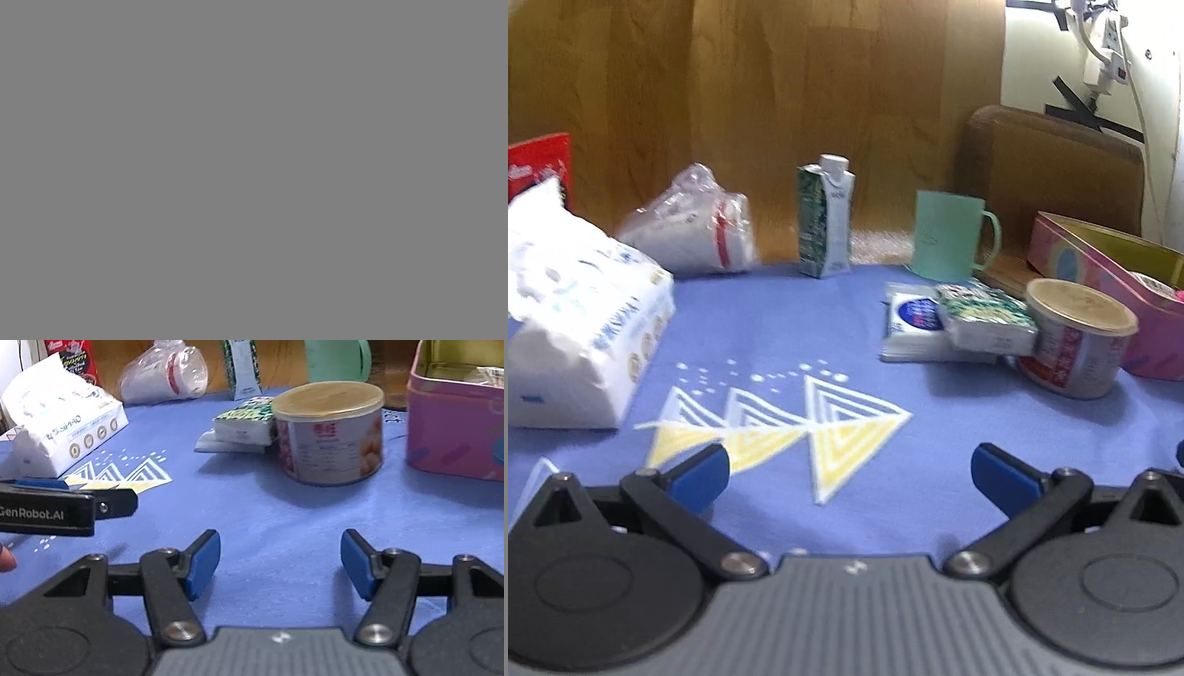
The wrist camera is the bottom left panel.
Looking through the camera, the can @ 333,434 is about 21.1 centimeters away.
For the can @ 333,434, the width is 7.4 centimeters.
